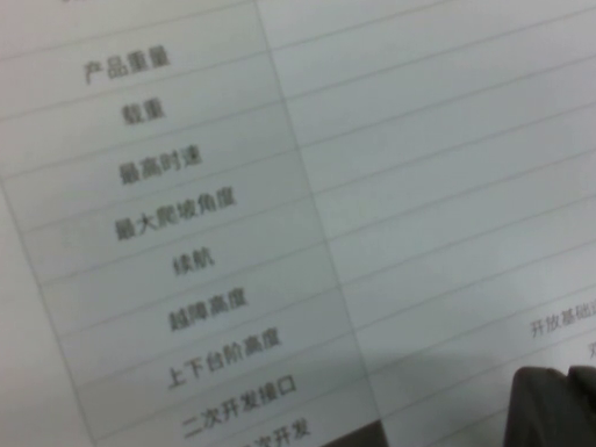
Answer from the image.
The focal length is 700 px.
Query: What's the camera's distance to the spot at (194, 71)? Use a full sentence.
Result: From the lens, the spot at (194, 71) is about 10.8 cm away.
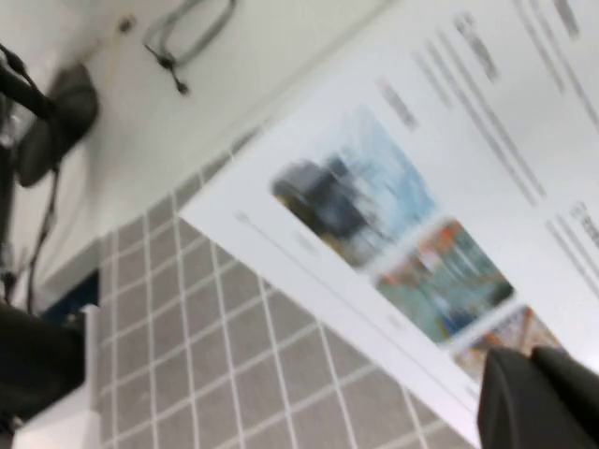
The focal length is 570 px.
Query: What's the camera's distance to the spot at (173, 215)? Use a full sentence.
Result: From the lens, the spot at (173, 215) is about 56.6 cm away.
